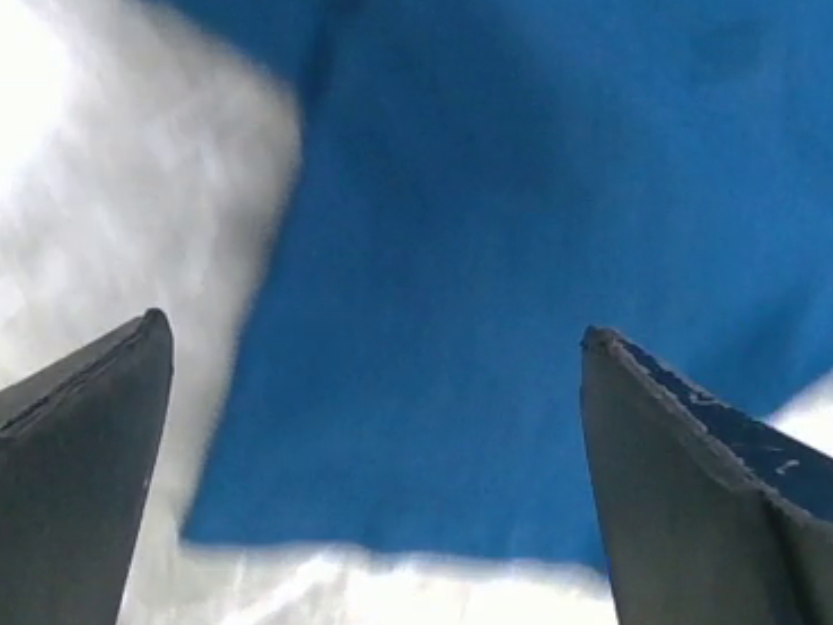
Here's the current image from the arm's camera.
### Side offset from my fingertips to the blue cloth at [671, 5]? (Unit: inches) Digits only. Positive means left.
-2.9

### how far forward must the claw go to be level with the blue cloth
(Unit: inches) Digits only.
4.5

